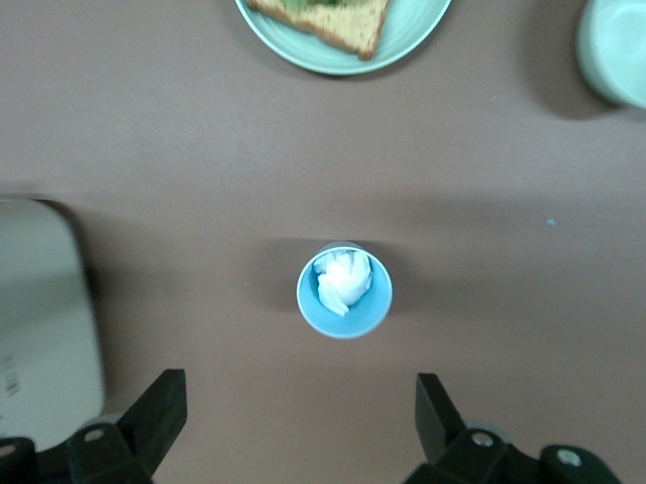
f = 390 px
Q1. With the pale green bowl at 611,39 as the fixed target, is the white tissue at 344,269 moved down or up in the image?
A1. Up.

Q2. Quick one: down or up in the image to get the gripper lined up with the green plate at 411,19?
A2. Up.

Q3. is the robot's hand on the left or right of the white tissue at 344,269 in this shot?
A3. Left.

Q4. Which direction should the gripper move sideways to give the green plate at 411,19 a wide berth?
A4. Left.

